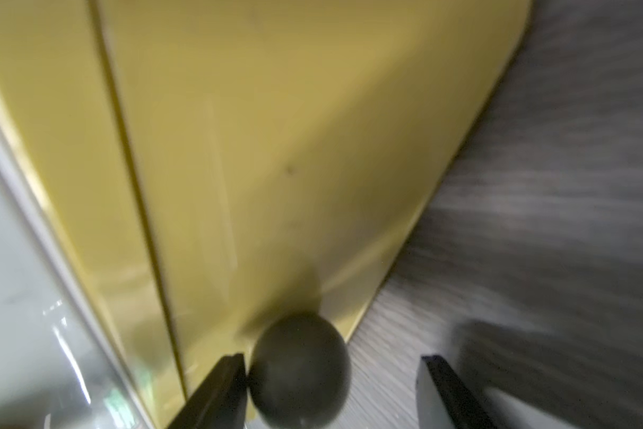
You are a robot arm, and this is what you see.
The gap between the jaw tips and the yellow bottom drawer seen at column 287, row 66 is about 3.2in.
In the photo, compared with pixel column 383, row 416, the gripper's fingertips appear higher.
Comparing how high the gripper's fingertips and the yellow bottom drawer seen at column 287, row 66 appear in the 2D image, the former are lower.
